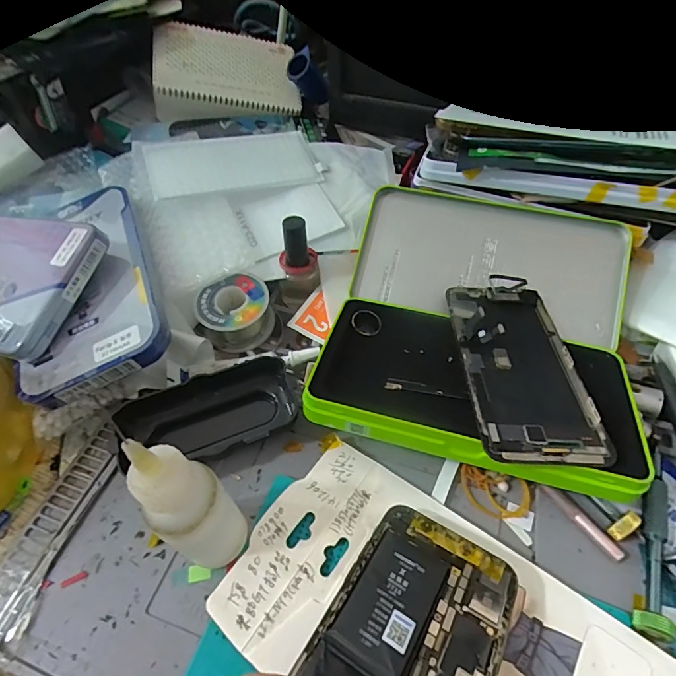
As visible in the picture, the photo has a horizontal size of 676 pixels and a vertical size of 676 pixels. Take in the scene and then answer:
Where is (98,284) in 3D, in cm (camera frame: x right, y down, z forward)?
(-16.5, -3.7, 29.7)

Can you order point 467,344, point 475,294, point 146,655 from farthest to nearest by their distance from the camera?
point 475,294
point 467,344
point 146,655

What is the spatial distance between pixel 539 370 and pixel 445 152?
0.196 m

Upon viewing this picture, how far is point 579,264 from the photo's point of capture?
32.0 cm

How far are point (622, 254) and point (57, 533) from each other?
41.0 cm

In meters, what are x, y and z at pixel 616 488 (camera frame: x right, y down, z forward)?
(0.142, 0.077, 0.219)

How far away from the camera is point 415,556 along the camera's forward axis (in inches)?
8.15

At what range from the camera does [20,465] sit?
10.71 inches

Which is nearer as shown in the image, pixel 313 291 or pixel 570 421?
pixel 570 421

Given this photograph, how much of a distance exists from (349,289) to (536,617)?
0.230 meters

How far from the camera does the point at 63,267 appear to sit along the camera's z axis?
0.933 feet

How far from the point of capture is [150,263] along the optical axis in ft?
1.048

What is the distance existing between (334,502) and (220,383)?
0.354 ft

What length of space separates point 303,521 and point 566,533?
0.151m

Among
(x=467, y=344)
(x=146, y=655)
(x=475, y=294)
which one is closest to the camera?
(x=146, y=655)

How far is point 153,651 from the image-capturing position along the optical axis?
21.2 centimetres

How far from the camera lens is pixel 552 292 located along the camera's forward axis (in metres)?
0.319

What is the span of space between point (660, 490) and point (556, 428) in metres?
0.079

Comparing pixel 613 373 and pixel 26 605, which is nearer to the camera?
pixel 26 605

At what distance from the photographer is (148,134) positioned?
0.412 meters

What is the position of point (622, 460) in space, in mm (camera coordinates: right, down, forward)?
(149, 64, 225)

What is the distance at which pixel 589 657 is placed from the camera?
205 millimetres

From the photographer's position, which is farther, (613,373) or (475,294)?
(475,294)
